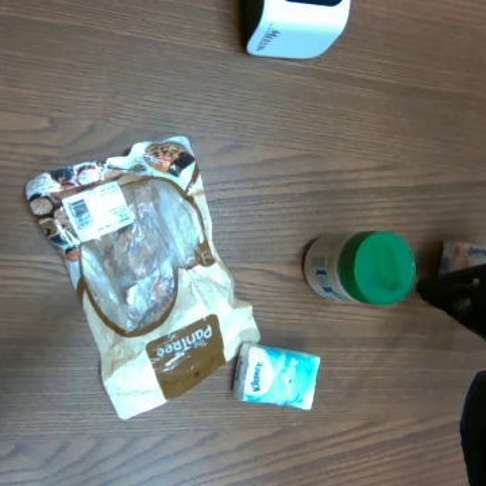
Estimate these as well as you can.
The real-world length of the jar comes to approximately 10.0 centimetres.
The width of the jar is 6.0 centimetres.
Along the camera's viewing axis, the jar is 37.4 centimetres out.
